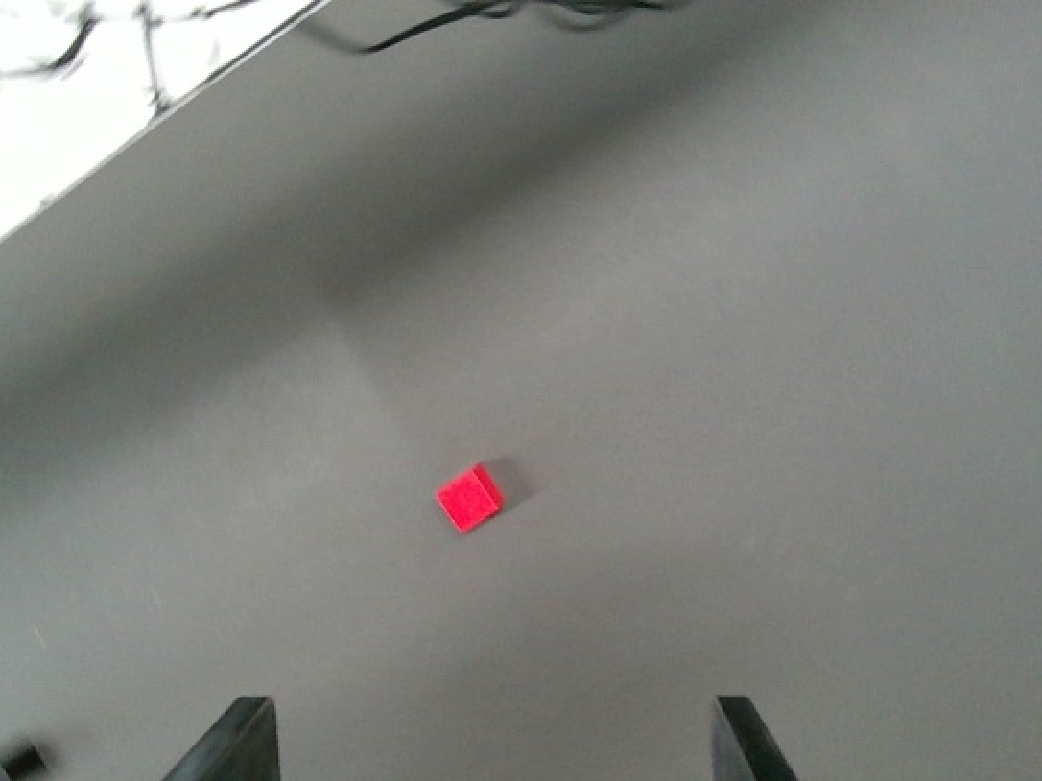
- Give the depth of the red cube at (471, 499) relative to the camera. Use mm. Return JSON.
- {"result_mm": 585}
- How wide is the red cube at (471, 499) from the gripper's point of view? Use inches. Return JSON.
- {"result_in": 1.8}
